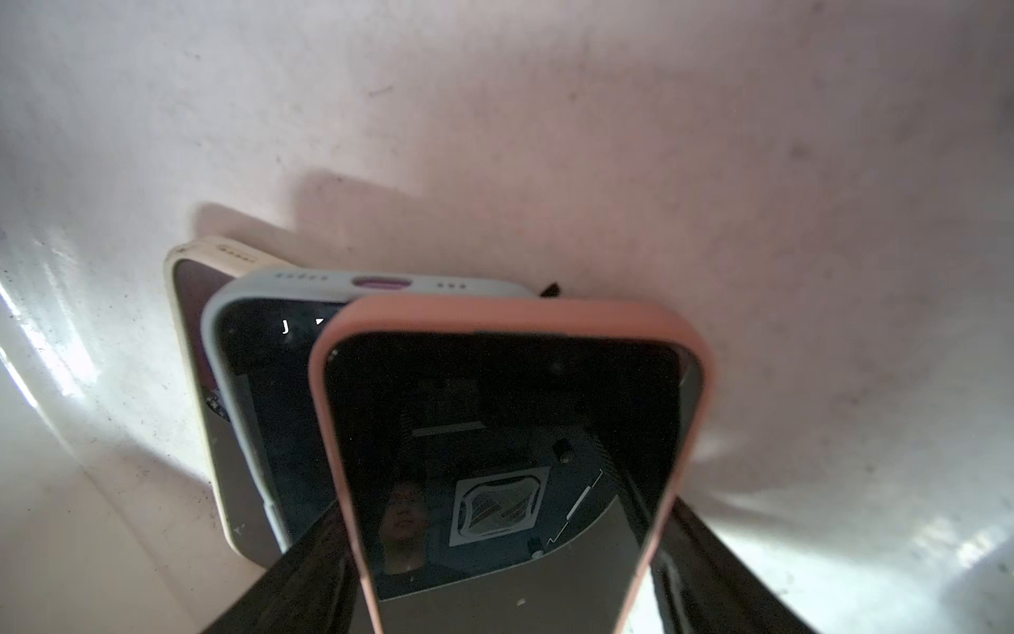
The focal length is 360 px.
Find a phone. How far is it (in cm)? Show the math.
Position in the image: (526, 500)
Opposite edges: (330, 464), (687, 463)
Size in pixels = sqrt((687 - 330)^2 + (464 - 463)^2) = 357 px
Physical size ≈ 7.5 cm
Distance = focal length * physical size / size in pixels = 360 * 7.5 / 357 = 7.6 cm
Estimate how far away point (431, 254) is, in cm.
8.2
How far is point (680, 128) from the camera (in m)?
0.06
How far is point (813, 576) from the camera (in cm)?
9.0
